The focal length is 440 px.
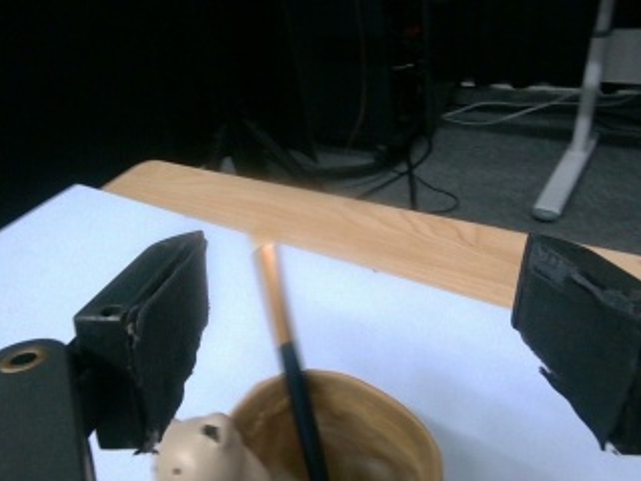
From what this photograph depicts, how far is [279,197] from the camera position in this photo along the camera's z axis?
0.448 metres

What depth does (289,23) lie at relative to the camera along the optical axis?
1188mm

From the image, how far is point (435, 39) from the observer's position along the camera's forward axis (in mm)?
1607

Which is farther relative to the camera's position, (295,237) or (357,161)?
(357,161)

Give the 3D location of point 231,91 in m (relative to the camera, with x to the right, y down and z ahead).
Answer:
(-0.278, -0.467, 1.356)

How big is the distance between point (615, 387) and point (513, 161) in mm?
1599

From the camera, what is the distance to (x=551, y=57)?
1.797m

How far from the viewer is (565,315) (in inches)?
3.18

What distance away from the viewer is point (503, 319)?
25.6cm

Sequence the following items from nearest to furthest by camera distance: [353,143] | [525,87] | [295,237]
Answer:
1. [295,237]
2. [353,143]
3. [525,87]

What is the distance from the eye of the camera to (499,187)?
141.2 centimetres

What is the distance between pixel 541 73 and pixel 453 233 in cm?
185.6

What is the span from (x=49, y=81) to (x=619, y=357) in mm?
1253

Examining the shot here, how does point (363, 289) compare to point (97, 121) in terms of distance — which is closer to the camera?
point (363, 289)

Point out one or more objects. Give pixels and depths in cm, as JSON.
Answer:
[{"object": "pencil", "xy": [287, 351], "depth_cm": 16.3}]

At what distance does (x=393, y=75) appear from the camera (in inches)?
57.39

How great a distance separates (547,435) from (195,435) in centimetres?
16.6

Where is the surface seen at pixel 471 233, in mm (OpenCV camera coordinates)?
(122, -6, 351)
